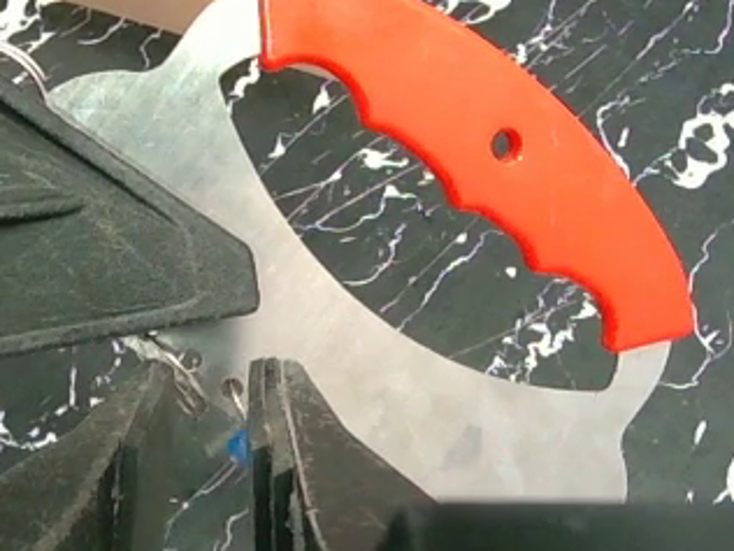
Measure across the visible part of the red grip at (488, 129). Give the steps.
Actual size ≈ 2.7 cm
Opposite edges: (444, 184), (531, 78)
Size in pixels = √((531 − 444)² + (184 − 78)²) = 137 px
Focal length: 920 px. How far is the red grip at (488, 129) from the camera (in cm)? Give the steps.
Depth = focal length × actual size / size in pixels = 920 × 2.7 / 137 = 18.1 cm
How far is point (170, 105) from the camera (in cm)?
16.4
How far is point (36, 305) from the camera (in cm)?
15.4
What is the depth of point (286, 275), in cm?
17.1
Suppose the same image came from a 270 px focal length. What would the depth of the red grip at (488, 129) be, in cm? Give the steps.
Depth = focal length × actual size / size in pixels = 270 × 2.7 / 137 = 5.3 cm
